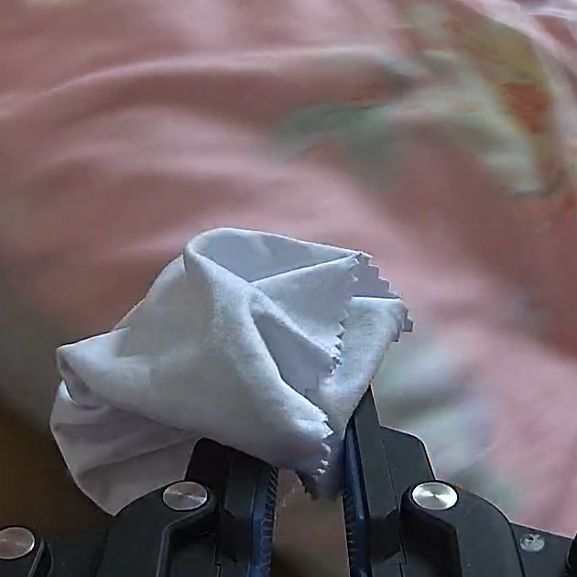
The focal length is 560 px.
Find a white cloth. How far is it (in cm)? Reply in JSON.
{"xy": [256, 342], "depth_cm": 9.3}
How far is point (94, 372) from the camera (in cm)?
9.8
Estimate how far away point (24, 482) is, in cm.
58.1
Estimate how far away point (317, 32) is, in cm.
29.0
